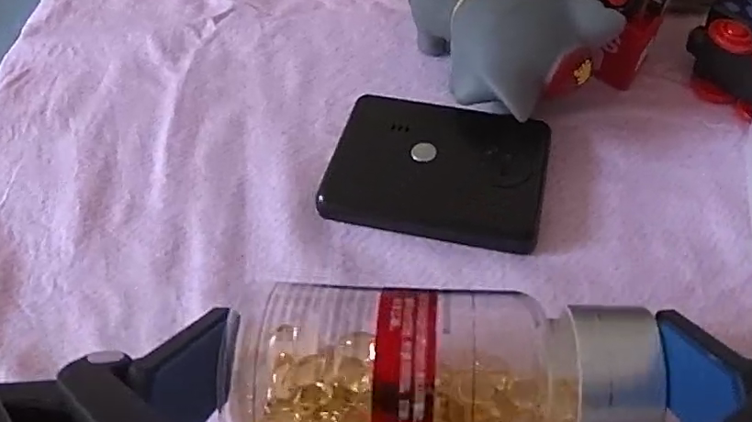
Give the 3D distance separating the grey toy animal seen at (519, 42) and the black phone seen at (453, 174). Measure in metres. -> 0.047
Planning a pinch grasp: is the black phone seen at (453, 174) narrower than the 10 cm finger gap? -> yes
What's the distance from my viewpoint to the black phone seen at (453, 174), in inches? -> 8.3
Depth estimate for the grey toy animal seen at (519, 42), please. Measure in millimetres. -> 215
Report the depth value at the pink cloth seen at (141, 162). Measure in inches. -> 8.8
